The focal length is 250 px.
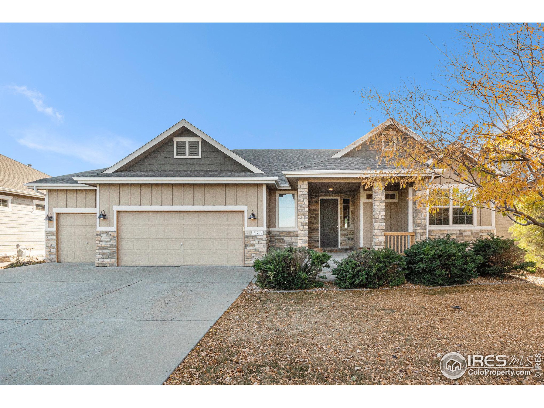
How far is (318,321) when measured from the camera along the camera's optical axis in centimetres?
380

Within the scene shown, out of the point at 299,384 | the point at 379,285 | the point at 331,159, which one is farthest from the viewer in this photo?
the point at 331,159

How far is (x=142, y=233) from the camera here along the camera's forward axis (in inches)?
342

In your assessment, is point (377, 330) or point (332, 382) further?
point (377, 330)

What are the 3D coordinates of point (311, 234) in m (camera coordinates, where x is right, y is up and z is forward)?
(1.75, -1.34, 11.08)

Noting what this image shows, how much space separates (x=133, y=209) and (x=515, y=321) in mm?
9868

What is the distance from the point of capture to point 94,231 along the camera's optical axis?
9.41 meters

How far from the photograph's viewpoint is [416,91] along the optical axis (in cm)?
474

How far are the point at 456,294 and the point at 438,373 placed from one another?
354cm

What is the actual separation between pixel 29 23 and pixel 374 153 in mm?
10523

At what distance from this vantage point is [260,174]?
8516 millimetres

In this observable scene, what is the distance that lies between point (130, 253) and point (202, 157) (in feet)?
13.9

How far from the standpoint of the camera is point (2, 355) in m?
2.86

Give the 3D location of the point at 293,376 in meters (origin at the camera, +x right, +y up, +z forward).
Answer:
(0.20, -1.66, 2.41)

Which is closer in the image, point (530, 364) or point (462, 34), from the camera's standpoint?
point (530, 364)

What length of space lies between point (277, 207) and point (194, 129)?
13.6 ft

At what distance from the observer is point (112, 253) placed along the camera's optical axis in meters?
8.59

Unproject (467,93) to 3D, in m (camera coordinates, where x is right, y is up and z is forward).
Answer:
(3.27, 1.85, 4.19)

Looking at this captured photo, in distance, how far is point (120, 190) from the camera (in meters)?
8.64

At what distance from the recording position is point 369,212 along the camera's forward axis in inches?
389

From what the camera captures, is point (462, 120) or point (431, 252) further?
point (431, 252)

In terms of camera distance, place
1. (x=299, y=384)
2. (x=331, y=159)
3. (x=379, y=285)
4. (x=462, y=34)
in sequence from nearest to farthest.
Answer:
(x=299, y=384) < (x=462, y=34) < (x=379, y=285) < (x=331, y=159)

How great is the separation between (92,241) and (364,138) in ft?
35.2
